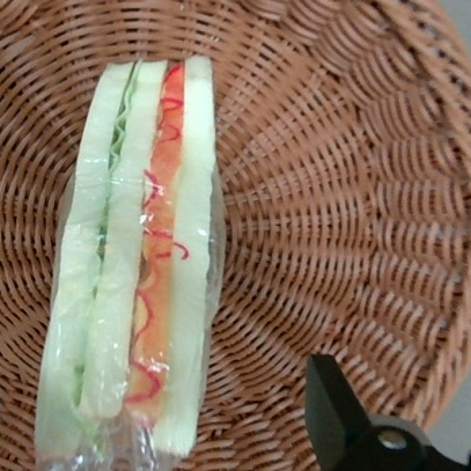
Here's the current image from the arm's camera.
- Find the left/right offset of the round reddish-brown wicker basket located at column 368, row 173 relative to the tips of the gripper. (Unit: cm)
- 9.7 cm to the right
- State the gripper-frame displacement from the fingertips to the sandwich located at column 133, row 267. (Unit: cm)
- 0.7 cm to the left, 2.8 cm up and 1.0 cm forward
